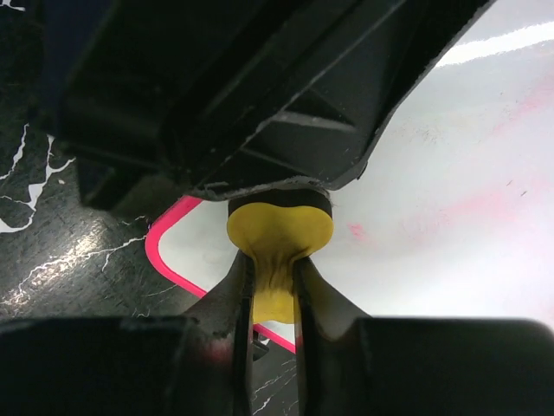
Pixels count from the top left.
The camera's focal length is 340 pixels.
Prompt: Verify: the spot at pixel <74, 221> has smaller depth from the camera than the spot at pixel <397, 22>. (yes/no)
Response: No

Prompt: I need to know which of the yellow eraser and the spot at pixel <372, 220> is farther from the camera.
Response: The spot at pixel <372, 220> lies farther out.

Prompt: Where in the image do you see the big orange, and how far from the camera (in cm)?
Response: I can't see the big orange here.

